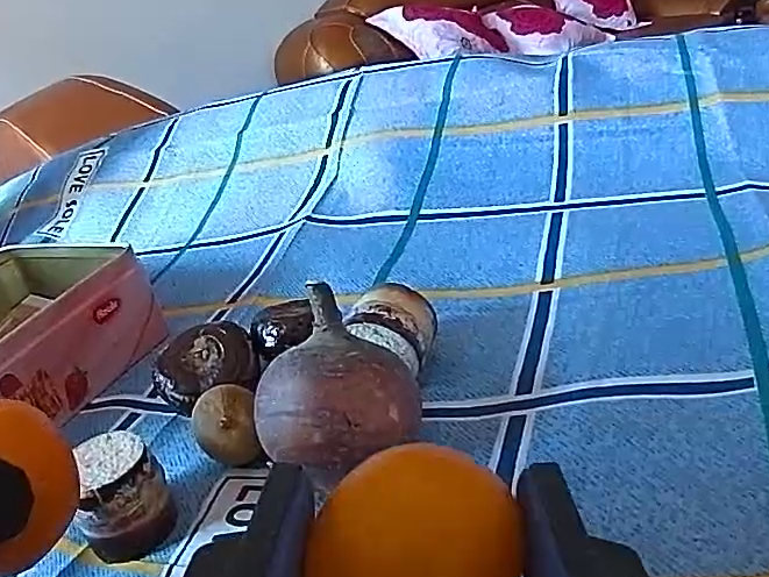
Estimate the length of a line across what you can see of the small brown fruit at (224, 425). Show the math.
True span ≈ 2.8 cm
Edges: (218, 386), (231, 467)
Span in the image = sqrt((231 - 218)^2 + (467 - 386)^2) = 82 px
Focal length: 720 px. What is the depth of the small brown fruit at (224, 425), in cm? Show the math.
Depth = focal length * true span / span in the image = 720 * 2.8 / 82 = 24.6 cm
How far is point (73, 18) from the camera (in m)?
2.13
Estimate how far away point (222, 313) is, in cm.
33.8
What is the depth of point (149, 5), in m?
2.28
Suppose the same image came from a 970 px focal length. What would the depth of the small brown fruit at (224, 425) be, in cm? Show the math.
Depth = focal length * true span / span in the image = 970 * 2.8 / 82 = 33.1 cm
